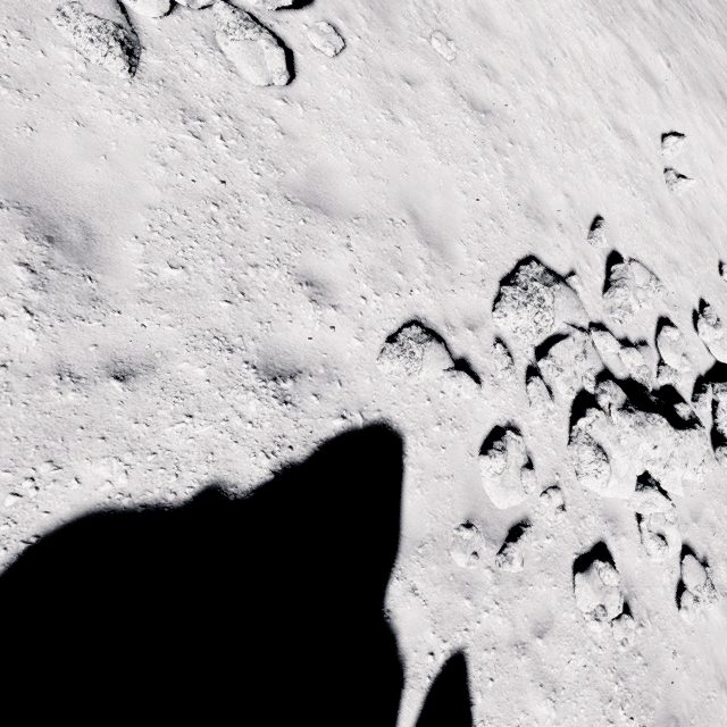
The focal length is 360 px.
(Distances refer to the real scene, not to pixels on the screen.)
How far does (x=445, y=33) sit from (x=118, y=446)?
836 centimetres

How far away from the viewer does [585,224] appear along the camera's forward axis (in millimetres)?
7148

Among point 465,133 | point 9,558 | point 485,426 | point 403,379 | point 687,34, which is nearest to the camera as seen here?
point 9,558

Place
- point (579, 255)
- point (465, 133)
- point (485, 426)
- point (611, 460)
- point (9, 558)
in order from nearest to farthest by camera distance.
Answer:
point (9, 558) → point (485, 426) → point (611, 460) → point (465, 133) → point (579, 255)

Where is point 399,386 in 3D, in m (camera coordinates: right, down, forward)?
(0.45, 0.29, 4.56)

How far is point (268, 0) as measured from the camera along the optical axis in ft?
15.8

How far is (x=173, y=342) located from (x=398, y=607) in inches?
145

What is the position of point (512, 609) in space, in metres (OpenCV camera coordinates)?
(1.91, 3.14, 4.64)

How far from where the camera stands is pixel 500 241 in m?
5.98

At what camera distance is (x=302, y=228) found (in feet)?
14.5

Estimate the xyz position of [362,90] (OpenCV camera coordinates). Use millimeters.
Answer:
(-8, -4066, 5410)

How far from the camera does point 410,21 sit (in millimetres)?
6246

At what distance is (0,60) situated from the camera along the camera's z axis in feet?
11.2

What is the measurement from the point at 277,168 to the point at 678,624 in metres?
9.29

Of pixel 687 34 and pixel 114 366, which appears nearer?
pixel 114 366

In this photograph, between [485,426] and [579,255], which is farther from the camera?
[579,255]

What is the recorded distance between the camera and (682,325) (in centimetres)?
784

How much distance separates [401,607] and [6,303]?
477 centimetres

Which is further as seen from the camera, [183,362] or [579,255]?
[579,255]

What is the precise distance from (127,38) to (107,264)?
106 inches

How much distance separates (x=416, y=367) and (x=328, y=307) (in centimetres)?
132

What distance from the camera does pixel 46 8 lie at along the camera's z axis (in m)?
3.71

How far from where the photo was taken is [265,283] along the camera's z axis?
4070 millimetres
